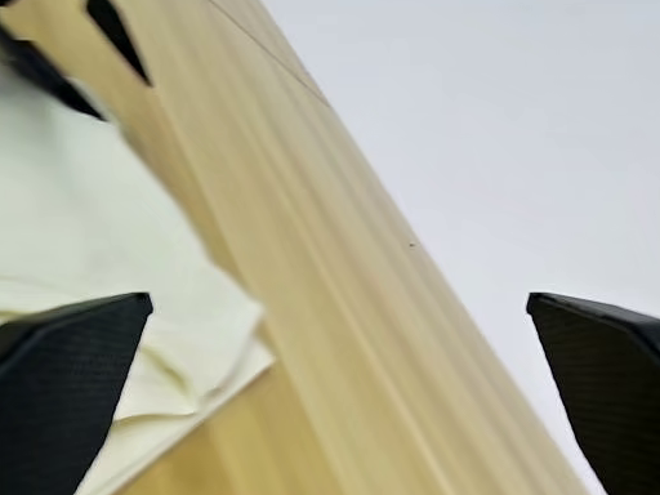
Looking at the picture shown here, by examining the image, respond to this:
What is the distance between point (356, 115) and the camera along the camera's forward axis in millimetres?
673

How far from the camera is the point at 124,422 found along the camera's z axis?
16.0 centimetres

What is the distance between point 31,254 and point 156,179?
10.9cm

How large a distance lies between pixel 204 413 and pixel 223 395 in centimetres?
1.7

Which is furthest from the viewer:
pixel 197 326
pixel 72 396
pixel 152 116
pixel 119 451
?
pixel 152 116

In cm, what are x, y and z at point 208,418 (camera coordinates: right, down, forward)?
(-6.2, 8.7, 19.1)

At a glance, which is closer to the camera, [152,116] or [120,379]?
[120,379]

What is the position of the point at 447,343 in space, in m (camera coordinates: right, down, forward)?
(0.145, 0.119, 0.486)

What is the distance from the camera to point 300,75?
26.90 inches

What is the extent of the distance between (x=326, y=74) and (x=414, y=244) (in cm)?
33.4

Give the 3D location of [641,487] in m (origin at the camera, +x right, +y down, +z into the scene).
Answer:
(0.050, 0.038, 0.062)

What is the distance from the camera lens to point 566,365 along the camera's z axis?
8.3 centimetres

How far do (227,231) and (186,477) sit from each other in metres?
0.177

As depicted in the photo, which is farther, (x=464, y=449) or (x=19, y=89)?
(x=464, y=449)

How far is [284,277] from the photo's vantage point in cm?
31.9

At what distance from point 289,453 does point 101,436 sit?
16.5cm

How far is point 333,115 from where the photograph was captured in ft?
2.237

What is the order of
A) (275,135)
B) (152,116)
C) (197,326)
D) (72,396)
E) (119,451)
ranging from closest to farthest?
1. (72,396)
2. (119,451)
3. (197,326)
4. (152,116)
5. (275,135)

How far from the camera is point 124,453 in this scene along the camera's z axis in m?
0.153

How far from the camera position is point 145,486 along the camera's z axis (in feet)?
0.501

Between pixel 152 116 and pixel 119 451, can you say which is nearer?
pixel 119 451

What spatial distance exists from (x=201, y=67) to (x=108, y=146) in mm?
225

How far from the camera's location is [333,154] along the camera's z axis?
574 millimetres
